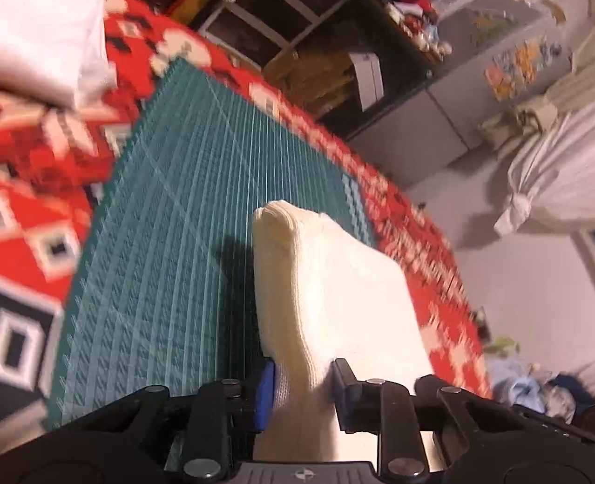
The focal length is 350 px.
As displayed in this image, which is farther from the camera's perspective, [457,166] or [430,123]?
[457,166]

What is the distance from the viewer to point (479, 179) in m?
1.67

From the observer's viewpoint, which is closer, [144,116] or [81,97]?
[81,97]

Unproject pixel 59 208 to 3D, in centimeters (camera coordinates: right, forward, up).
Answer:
(-13.2, 16.1, 2.3)

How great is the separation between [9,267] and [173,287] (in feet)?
0.32

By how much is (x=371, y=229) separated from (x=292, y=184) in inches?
5.51

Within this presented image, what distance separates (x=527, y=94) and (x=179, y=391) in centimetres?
193.7

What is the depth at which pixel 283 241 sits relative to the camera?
0.19m

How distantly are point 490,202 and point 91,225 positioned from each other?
1797 millimetres

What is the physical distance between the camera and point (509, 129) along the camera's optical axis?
1.44 m

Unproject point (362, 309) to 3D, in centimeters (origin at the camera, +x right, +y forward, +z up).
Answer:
(3.9, 20.2, -4.0)

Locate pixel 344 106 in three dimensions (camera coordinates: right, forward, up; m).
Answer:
(0.236, 1.700, 0.705)

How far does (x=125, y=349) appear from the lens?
0.501 feet

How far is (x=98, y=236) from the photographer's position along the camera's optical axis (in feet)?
0.56

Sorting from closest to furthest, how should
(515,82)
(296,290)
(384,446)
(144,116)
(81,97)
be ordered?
(384,446)
(296,290)
(81,97)
(144,116)
(515,82)

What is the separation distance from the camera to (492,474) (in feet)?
0.15

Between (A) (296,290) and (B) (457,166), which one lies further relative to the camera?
(B) (457,166)

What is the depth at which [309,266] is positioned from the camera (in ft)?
0.60

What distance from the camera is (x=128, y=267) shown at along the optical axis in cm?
17.8

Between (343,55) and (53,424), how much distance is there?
1.71 m

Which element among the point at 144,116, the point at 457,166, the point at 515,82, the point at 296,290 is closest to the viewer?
the point at 296,290

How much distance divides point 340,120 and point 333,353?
5.631 ft

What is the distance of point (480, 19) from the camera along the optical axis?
1377 millimetres
